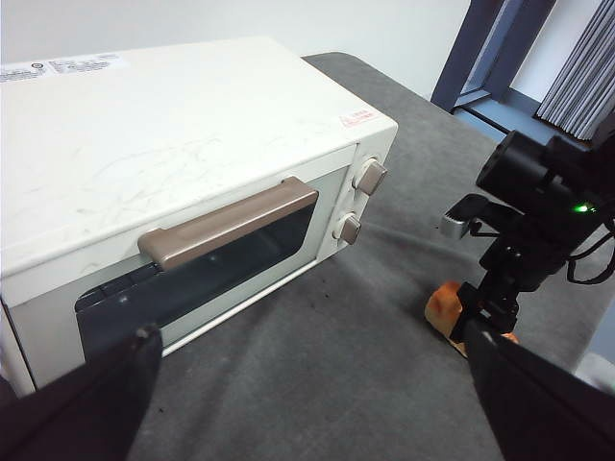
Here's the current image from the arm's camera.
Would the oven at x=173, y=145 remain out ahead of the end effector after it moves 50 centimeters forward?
no

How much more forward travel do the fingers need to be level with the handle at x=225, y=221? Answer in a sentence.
The fingertips would come level with the handle at x=225, y=221 after a forward move of 0.18 meters.

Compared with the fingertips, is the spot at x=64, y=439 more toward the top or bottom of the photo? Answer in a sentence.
The spot at x=64, y=439 is closer to the bottom edge than the fingertips.

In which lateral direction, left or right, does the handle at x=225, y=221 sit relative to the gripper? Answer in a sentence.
For alignment with the handle at x=225, y=221, the direction of travel is left.

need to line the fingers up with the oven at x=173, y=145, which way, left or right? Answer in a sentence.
To reach the oven at x=173, y=145, the hand has to go left.

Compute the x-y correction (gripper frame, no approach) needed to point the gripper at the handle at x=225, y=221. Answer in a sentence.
The alignment correction needed for the handle at x=225, y=221 in gripper coordinates is 0.06 meters to the left and 0.03 meters down.

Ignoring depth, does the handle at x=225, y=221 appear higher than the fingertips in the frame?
Yes.

